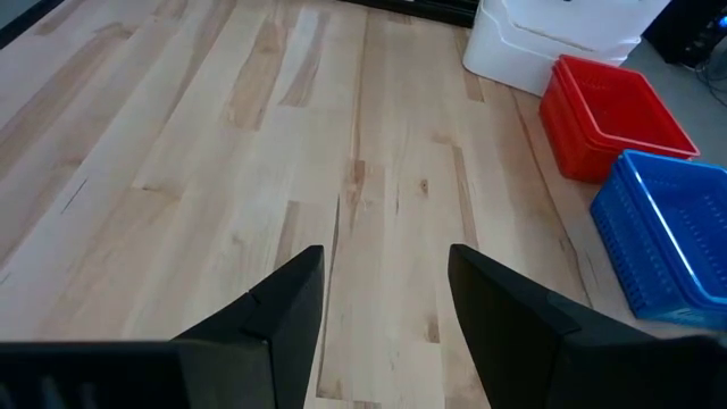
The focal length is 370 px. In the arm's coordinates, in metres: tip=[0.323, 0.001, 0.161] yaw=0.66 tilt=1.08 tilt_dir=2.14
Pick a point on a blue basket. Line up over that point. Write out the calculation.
Blue basket: pixel (657, 250)
Going straight down, the gripper lands at: (334, 396)
Offset right in the image ≈ 0.255 m
Offset up in the image ≈ 0.106 m
Image right, in the arm's axes = (cos(yaw), sin(yaw)) = (cos(0.66), sin(0.66)) = (0.790, 0.613)
Image up, in the arm's axes = (-sin(yaw), cos(yaw)) = (-0.613, 0.790)
Move = offset right × image right + offset up × image up = 0.255 × (0.790, 0.613) + 0.106 × (-0.613, 0.790) = (0.136, 0.240) m
New position = tip + move = (0.323, 0.001) + (0.136, 0.240) = (0.459, 0.241) m
Distance to move = √(0.136² + 0.240²) = 0.276 m
Lined up to begin with (within 0.02 m)? 0.276 ≥ 0.02, so no
